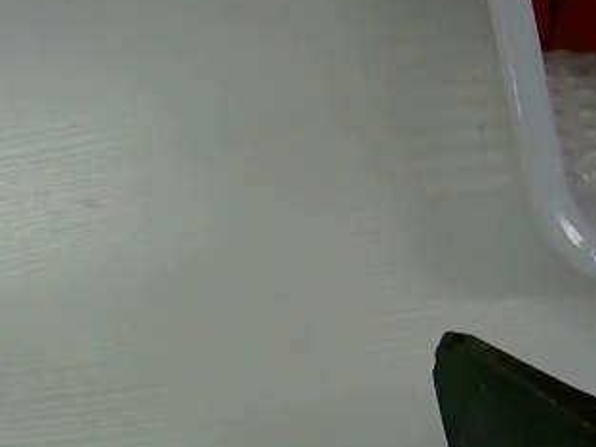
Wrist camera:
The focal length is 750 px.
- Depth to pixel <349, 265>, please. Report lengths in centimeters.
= 34.7
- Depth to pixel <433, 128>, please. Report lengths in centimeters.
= 35.6
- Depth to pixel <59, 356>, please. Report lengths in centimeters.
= 33.6
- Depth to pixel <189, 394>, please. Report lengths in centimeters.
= 33.7
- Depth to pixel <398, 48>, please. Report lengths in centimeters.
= 35.8
